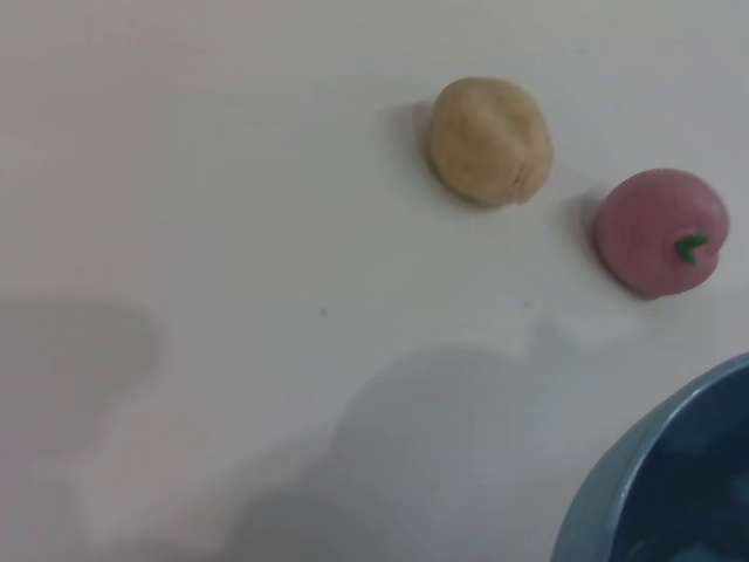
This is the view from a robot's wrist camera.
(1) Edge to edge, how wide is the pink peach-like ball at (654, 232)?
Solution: approximately 6.5 centimeters
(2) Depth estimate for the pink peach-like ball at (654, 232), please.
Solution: approximately 36.2 centimeters
